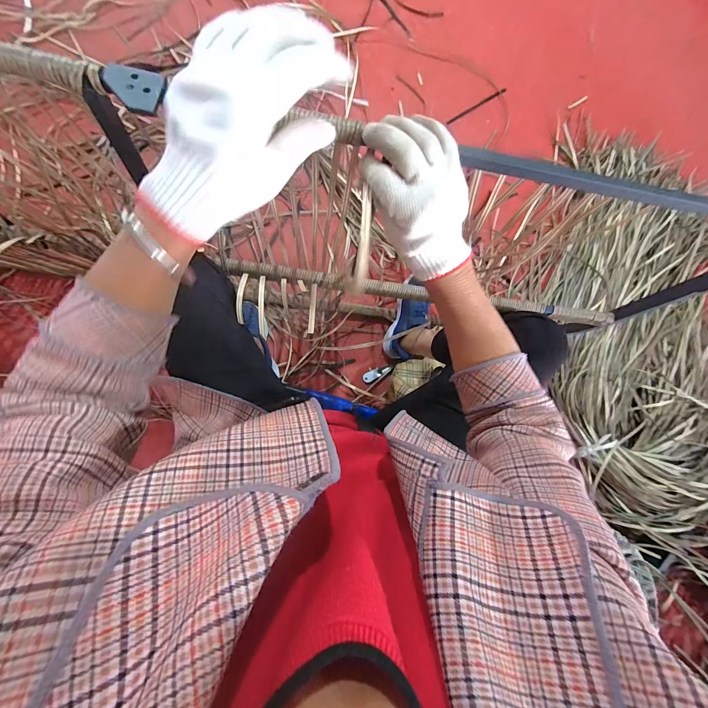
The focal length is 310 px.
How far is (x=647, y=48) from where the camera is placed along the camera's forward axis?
3.757ft

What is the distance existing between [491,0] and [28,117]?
5.137 ft

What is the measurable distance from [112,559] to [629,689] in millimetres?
233

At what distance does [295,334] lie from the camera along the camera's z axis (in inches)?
35.65

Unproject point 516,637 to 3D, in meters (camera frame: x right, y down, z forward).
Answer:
(0.081, 0.142, 0.156)

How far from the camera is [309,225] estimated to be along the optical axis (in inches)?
38.18

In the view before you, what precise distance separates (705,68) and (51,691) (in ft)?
6.964

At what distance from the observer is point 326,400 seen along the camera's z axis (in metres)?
0.617

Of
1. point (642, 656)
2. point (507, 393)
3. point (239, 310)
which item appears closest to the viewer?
point (642, 656)

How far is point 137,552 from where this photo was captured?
0.148 metres

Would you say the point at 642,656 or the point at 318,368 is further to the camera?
the point at 318,368

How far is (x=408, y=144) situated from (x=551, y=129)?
1.229 metres

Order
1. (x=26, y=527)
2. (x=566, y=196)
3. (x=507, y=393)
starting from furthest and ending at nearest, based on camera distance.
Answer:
(x=566, y=196)
(x=507, y=393)
(x=26, y=527)

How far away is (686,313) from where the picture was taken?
1.030 metres

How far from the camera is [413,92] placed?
1028mm

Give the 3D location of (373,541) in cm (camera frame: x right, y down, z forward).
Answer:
(1.3, 12.2, 20.4)

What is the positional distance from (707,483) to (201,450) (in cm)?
127.0

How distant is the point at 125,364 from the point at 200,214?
136mm

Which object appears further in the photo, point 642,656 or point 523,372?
point 523,372

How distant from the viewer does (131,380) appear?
0.863 feet

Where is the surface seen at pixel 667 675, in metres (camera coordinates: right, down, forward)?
(0.129, 0.132, 0.128)

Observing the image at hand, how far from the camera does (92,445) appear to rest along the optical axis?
0.719ft

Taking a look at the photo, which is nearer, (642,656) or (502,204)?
(642,656)
